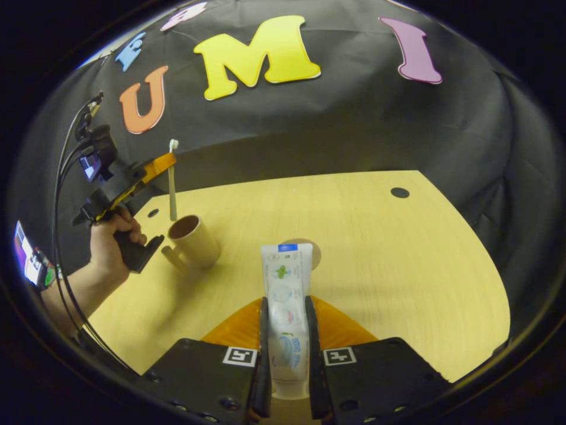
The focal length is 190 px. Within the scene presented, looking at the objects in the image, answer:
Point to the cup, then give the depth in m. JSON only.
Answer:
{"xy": [195, 239], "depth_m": 0.303}

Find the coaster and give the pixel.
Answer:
(315,252)

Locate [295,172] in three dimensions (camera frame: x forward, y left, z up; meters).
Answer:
(0.580, -0.037, 0.143)

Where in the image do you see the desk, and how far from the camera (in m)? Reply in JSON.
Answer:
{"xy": [384, 248], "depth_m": 0.303}

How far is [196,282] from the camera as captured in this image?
312 millimetres

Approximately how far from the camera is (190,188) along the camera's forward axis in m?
0.669

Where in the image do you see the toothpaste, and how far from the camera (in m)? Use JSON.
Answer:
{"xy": [285, 295], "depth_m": 0.130}

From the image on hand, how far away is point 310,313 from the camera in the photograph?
4.25 inches

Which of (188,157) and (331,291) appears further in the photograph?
(188,157)

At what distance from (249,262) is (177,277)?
16.5 cm

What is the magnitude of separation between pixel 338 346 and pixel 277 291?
73mm

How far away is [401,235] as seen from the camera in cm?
31.8

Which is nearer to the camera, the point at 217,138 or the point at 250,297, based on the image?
the point at 250,297

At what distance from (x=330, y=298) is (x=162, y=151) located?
75.0cm

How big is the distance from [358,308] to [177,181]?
28.91 inches

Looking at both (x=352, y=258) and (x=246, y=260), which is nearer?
(x=352, y=258)

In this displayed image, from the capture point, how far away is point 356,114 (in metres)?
0.422

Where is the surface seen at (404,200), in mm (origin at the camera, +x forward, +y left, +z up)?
(401, -299, 35)

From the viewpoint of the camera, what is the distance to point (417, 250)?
0.278m

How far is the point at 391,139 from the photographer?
1.473 feet

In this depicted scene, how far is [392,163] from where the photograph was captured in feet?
1.662
